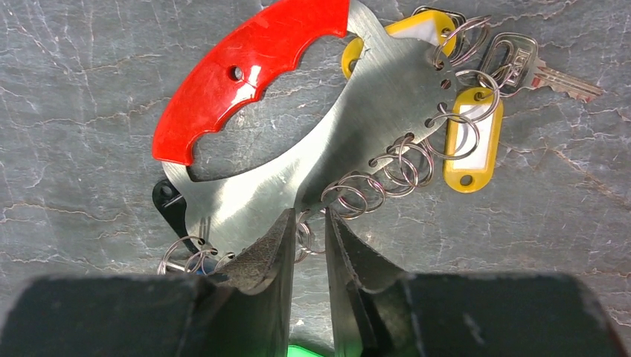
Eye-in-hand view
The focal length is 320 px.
If crop_x is updated from the thin silver key at pixel (522, 72)'s center x to the red grip's center x, does the crop move toward the left or right?
=> left
In 'from the camera, the thin silver key at pixel (522, 72) is on the ___ of the red grip', which option is correct, left or right?
=> right
